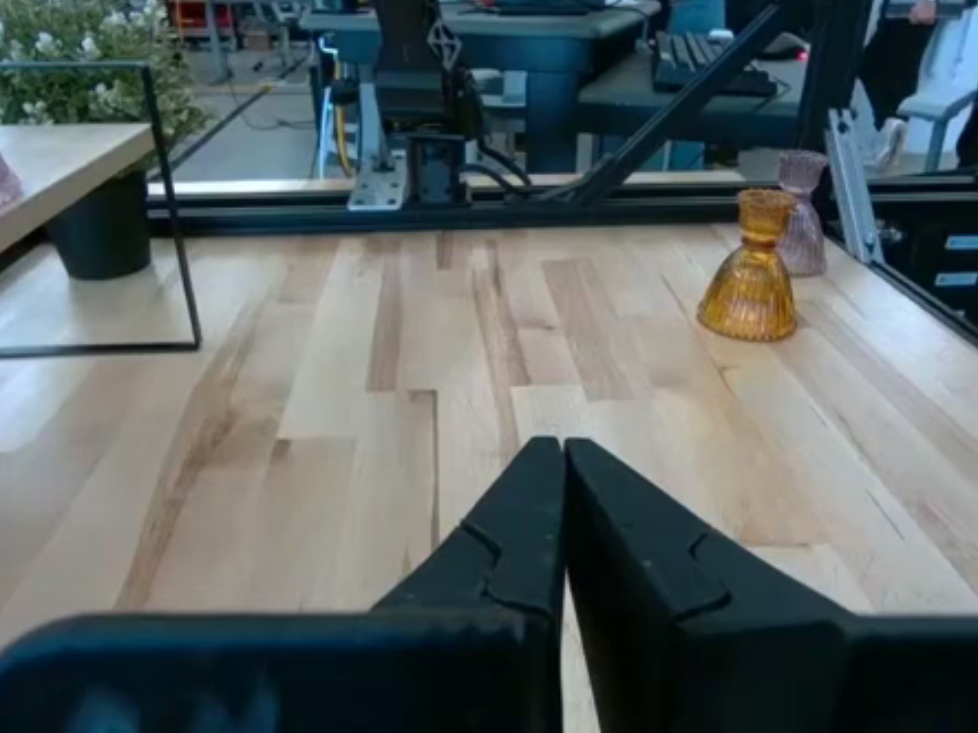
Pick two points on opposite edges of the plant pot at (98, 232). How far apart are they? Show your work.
Real size ≈ 7.4 cm
Edges: (60, 258), (146, 214)
Apparent size = √((146 − 60)² + (258 − 214)²) = 97 px
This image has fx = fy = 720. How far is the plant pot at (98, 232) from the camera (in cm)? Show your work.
Depth = focal length × real size / apparent size = 720 × 7.4 / 97 = 54.9 cm
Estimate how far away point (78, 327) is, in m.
0.500
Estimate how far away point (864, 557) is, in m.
0.313
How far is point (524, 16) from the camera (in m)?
1.026
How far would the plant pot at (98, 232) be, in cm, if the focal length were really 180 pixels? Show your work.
Depth = focal length × real size / apparent size = 180 × 7.4 / 97 = 13.7 cm
